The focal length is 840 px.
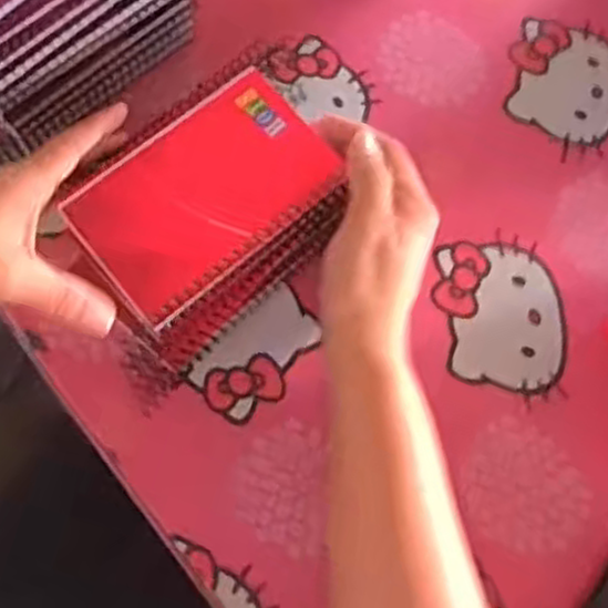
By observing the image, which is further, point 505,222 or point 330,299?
point 505,222

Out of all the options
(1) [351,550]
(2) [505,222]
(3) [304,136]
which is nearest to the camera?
(1) [351,550]

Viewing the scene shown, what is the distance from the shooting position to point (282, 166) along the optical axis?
433 mm

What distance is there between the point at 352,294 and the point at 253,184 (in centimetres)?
7.9

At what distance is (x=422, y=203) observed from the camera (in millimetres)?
423

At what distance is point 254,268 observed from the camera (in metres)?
0.44

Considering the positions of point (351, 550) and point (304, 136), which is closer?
point (351, 550)

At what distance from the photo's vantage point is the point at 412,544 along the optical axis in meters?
0.38

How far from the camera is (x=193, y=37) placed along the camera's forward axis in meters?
0.51

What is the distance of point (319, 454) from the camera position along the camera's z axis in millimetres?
455

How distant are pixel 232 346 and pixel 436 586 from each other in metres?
0.16

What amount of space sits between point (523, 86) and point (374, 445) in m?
0.26

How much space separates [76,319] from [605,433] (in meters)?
0.28

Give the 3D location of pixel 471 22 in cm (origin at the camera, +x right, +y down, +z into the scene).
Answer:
(10.5, -18.1, 53.6)

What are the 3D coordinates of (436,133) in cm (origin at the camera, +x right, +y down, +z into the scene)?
(7.9, -10.5, 51.6)

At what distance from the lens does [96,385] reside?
0.46 metres

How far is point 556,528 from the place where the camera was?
46.6cm

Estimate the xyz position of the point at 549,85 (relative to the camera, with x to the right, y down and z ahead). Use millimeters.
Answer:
(150, -137, 530)

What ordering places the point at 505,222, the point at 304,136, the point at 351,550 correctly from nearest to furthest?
the point at 351,550, the point at 304,136, the point at 505,222

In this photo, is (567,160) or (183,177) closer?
(183,177)

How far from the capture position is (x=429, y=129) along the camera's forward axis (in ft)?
1.70

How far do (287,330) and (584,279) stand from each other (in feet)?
0.56

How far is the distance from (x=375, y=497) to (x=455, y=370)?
0.11m
